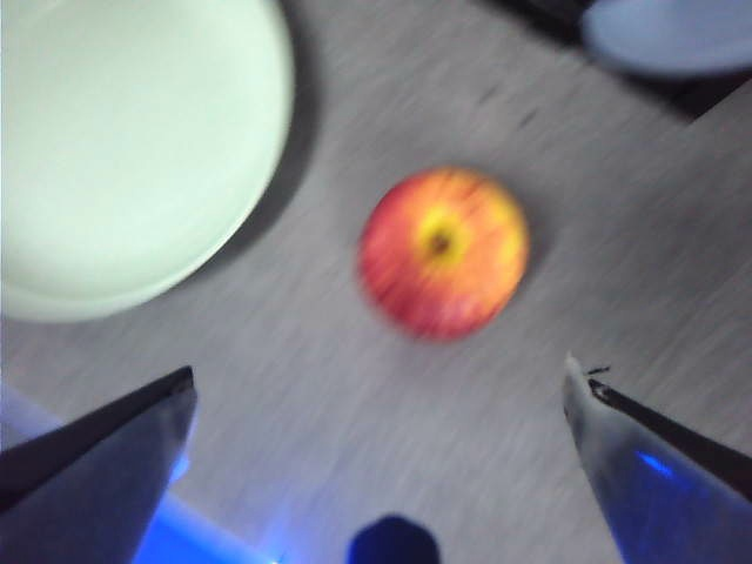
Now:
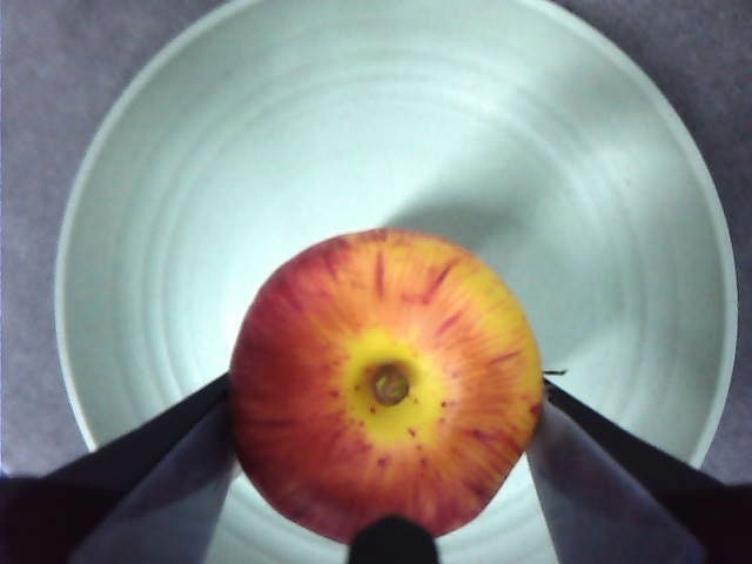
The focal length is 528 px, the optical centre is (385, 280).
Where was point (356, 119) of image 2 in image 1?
[68, 26]
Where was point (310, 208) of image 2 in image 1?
[51, 82]
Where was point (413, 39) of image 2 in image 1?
out of view
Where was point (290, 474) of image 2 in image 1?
moved
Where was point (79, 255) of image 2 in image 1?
out of view
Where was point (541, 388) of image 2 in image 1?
on the gripper
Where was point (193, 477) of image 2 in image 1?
on the gripper
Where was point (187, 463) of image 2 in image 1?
on the gripper
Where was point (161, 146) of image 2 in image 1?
out of view
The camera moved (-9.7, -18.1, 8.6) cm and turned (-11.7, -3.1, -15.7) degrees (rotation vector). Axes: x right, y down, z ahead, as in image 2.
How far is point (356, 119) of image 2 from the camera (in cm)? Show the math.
Match in image 1: (68, 26)
Lens distortion: small
With the camera's turn undone = (68, 26) rotated by (11.7, 3.1, 15.7) degrees = (166, -199)
Shift in y = -199 - 119 = -318 px
Pixels from centre = -199 - 280 = -479 px
Depth = (focal length * move down - pixels from centre * move ahead) / shift = (528 * (-18.1) - (-479) * 8.6) / (-318) = (-9556.8 - (-4119.4)) / (-318) = -5437.4 / (-318) = 17.1 cm
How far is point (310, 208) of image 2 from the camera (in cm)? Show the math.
Match in image 1: (51, 82)
Lens distortion: small
With the camera's turn undone = (51, 82) rotated by (11.7, 3.1, 15.7) degrees = (138, -135)
Shift in y = -135 - 208 = -343 px
Pixels from centre = -135 - 280 = -415 px
Depth = (focal length * move down - pixels from centre * move ahead) / shift = (528 * (-18.1) - (-415) * 8.6) / (-343) = (-9556.8 - (-3569)) / (-343) = -5987.8 / (-343) = 17.5 cm
